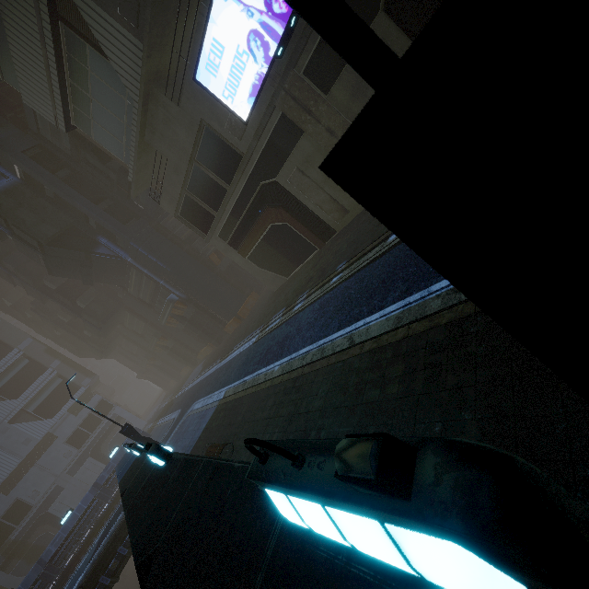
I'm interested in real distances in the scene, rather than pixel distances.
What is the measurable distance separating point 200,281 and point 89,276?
11.4m

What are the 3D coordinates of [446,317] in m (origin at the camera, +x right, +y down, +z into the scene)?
(2.43, 0.36, 4.71)

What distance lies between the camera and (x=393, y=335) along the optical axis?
5629 mm

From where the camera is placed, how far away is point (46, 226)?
25.0 metres

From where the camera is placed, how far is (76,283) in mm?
35594

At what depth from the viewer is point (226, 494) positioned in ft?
8.25

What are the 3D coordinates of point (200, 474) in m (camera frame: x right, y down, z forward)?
(-1.10, 2.10, 3.45)

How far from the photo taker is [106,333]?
39.0 m

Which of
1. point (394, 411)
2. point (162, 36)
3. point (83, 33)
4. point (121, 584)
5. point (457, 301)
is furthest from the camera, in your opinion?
point (121, 584)

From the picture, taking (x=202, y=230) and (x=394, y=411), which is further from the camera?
(x=202, y=230)

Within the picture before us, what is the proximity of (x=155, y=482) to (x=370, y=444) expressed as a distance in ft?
19.8

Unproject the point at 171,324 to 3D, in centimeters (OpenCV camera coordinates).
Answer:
(-1381, 336, 3309)

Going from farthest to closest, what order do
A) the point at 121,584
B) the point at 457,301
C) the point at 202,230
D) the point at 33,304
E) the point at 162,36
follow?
the point at 121,584 → the point at 33,304 → the point at 202,230 → the point at 162,36 → the point at 457,301

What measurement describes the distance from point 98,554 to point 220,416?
12191 mm

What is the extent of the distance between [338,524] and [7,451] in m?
64.7

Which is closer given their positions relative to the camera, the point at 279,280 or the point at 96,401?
the point at 279,280

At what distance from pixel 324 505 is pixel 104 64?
21.6 metres

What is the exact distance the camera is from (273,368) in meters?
10.7

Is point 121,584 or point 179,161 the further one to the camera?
point 121,584

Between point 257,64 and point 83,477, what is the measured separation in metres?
61.0

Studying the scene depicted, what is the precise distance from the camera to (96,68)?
15719 mm

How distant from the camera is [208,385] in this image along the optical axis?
21.1m

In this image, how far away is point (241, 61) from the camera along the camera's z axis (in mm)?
11891
